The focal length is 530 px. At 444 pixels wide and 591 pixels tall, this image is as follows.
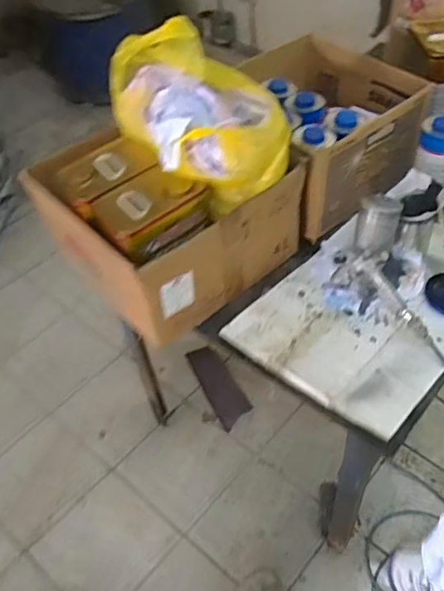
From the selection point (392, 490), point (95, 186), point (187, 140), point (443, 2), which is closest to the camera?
point (187, 140)

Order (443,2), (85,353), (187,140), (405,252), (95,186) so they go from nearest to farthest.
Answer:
1. (187,140)
2. (95,186)
3. (405,252)
4. (443,2)
5. (85,353)

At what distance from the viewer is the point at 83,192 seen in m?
0.920

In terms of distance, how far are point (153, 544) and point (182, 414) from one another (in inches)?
15.52

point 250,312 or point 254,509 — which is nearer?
point 250,312

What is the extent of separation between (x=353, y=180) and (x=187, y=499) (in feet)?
3.156

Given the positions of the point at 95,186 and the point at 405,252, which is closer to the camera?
the point at 95,186

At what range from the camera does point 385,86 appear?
4.074 ft

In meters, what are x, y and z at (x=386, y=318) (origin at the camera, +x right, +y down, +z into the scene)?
(0.303, 0.043, 0.961)

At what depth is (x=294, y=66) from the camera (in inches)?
51.46

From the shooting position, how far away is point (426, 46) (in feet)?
3.803

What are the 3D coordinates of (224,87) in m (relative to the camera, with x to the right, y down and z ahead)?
(0.006, -0.336, 0.887)

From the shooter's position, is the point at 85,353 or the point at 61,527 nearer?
the point at 61,527

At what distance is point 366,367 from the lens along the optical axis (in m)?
0.893

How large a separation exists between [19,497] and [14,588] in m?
0.241

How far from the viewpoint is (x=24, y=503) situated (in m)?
1.504

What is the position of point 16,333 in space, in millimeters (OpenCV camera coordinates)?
(-722, 138, 1946)

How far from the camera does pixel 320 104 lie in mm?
1128

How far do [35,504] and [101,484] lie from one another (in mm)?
184

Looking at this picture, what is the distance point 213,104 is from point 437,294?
0.537 meters

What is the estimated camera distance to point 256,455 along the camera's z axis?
5.074 ft

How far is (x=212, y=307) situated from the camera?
1019mm

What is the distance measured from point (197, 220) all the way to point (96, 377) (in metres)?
1.034
